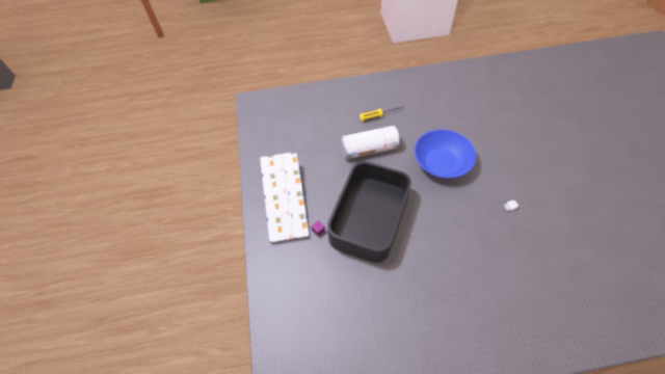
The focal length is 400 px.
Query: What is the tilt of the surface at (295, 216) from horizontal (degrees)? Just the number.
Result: 12
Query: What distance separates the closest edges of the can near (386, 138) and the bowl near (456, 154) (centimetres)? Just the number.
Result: 4
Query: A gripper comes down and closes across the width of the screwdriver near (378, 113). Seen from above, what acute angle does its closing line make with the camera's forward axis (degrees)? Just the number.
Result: 17
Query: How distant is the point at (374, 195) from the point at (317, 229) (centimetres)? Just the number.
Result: 15
